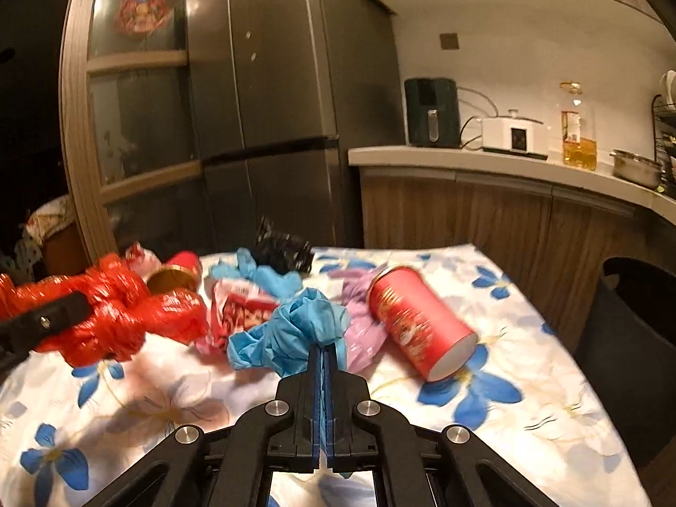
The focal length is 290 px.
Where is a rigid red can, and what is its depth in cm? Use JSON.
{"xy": [438, 342], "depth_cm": 18.5}
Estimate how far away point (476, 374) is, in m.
0.208
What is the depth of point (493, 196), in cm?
66.8
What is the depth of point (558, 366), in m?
0.200
